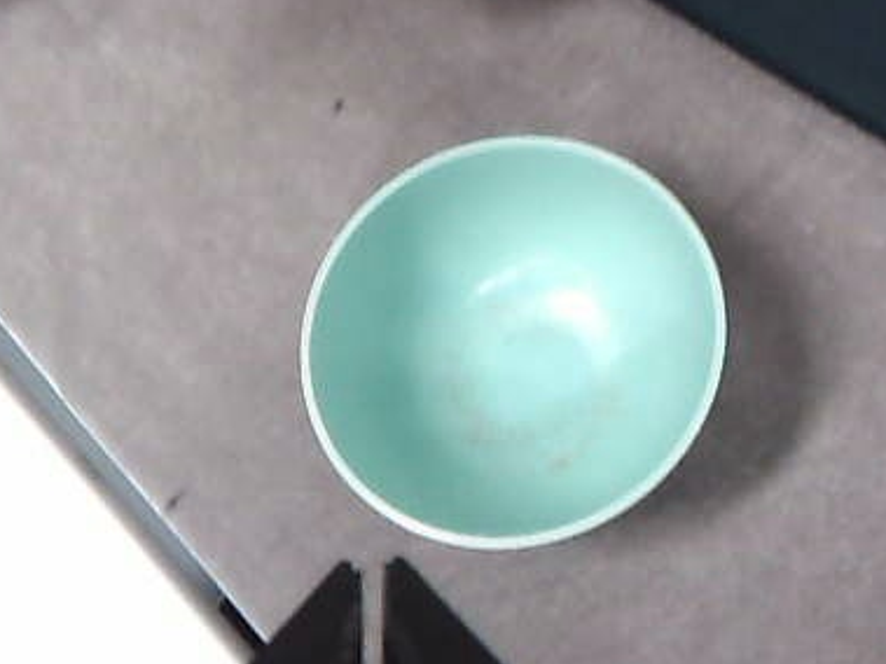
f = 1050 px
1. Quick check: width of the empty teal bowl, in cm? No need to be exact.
12 centimetres.
